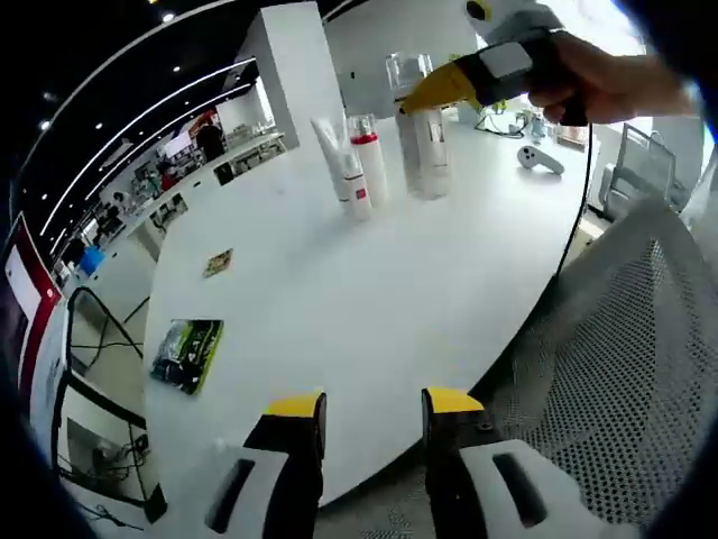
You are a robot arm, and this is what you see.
**Question:** Quick one: depth of the white desk at pixel (x=370, y=281)? No need to be exact. Reply in plain English.
**Answer:** I'd estimate 28cm.

**Question:** Which sits further from the lens, the green packet at pixel (x=186, y=352) or the small gold wrapper at pixel (x=220, y=264)? Reply in plain English.
**Answer:** The small gold wrapper lies farther out.

**Question:** Quick one: depth of the spot at pixel (x=496, y=161)? No need to be exact. Reply in plain English.
**Answer:** 49cm or so.

**Question:** Give the 3D distance separating the small gold wrapper at pixel (x=220, y=264) and the spot at pixel (x=496, y=161). No need to be exact. Reply in plain English.
**Answer:** It comes to 68cm.

**Question:** Check whether the distance from the camera to the spot at pixel (x=229, y=172) exceeds 200cm. Answer yes or no.
**Answer:** yes

**Question:** So how far away from us is the spot at pixel (x=407, y=365) in this picture? No need to be exact. Reply in plain English.
**Answer:** 20cm or so.

**Question:** distance from camera to the spot at pixel (x=465, y=362)? No need to be exact. Reply in plain English.
**Answer:** Approximately 19cm.

**Question:** I need to know if the spot at pixel (x=385, y=211) is closer than 20cm to the camera. Answer yes or no.
**Answer:** no

